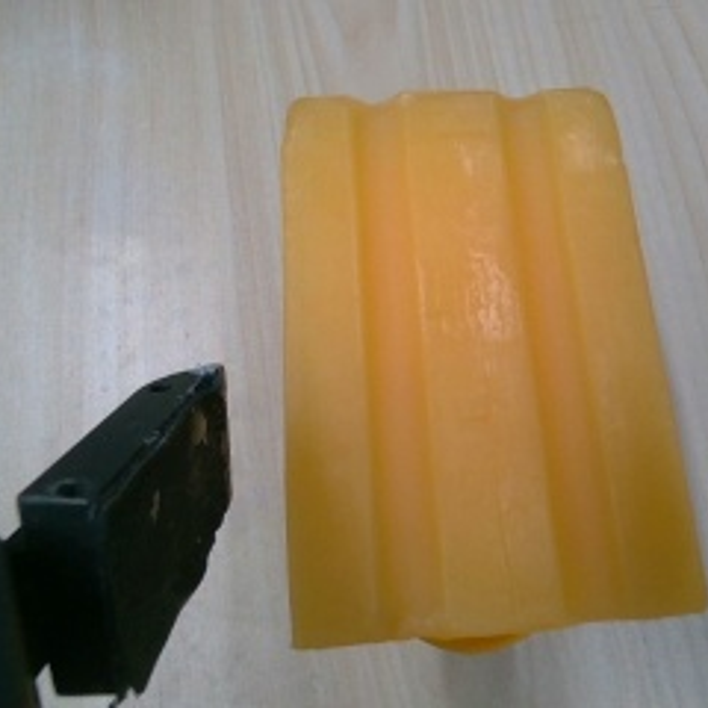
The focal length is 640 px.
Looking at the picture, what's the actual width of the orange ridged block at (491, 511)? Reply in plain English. 7.0 centimeters wide.
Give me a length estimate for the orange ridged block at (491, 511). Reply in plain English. Somewhere around 10.6 centimeters.
